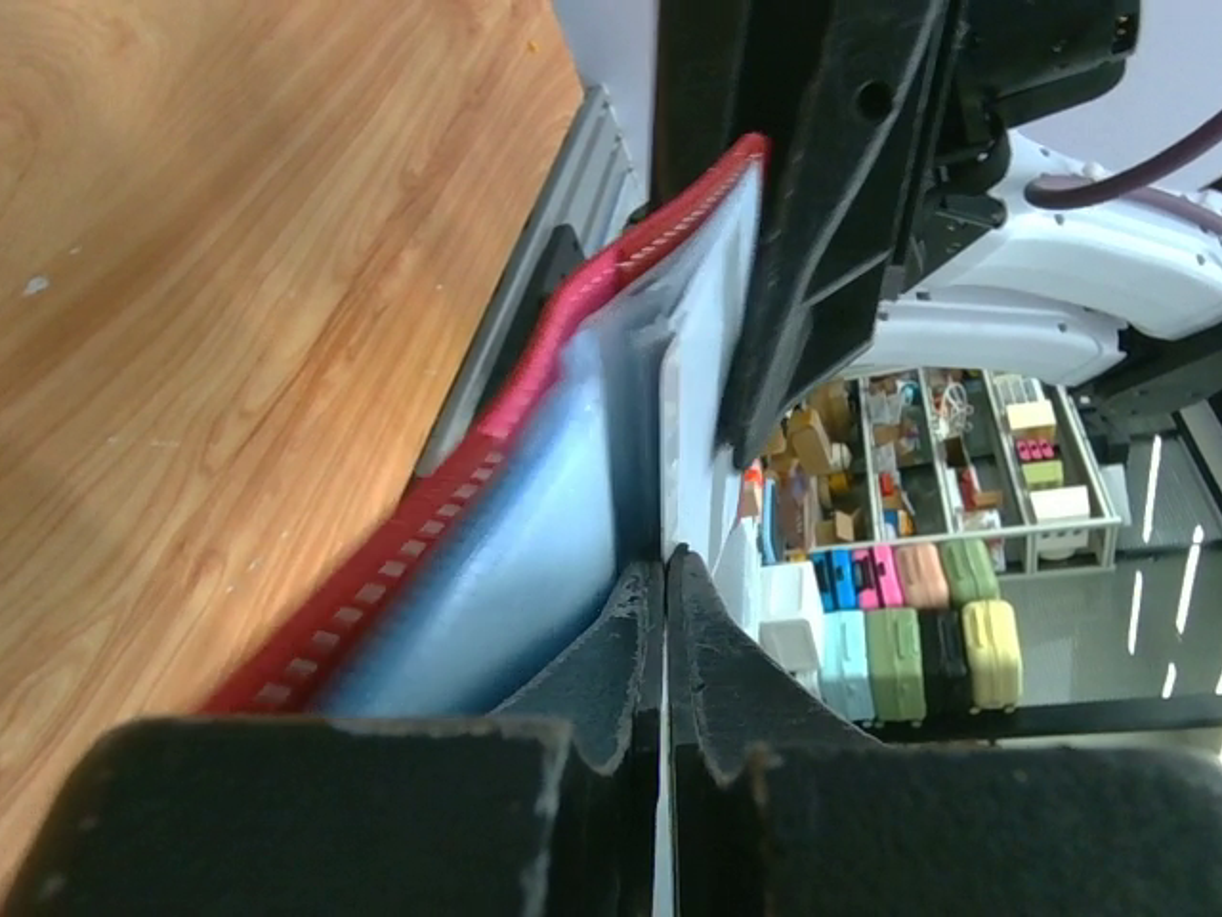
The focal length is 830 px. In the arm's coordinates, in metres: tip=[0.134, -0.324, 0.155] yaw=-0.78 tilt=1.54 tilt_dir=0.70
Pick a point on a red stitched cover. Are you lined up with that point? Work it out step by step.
Red stitched cover: at (348, 593)
Going straight down, the gripper lands at: (74, 658)
Error right in the picture ≈ -0.067 m, ignoring height (the point only appears right of the landing spot because of the viewpoint)
Error up in the picture ≈ -0.034 m, ignoring height (the point only appears above the landing spot because of the viewpoint)
Picture right, in the arm's axes = (cos(yaw), sin(yaw)) = (cos(-0.78), sin(-0.78)) = (0.711, -0.703)
Picture up, in the arm's axes = (-sin(yaw), cos(yaw)) = (0.703, 0.711)
Move = error right · picture right + error up · picture up = -0.067 · (0.711, -0.703) + (-0.034) · (0.703, 0.711) = (-0.072, 0.023) m
New position = tip + move = (0.134, -0.324) + (-0.072, 0.023) = (0.062, -0.301) m
Length of the move = √((-0.072)² + 0.023²) = 0.076 m
Lined up (within 0.02 m)? 0.076 ≥ 0.02, so no
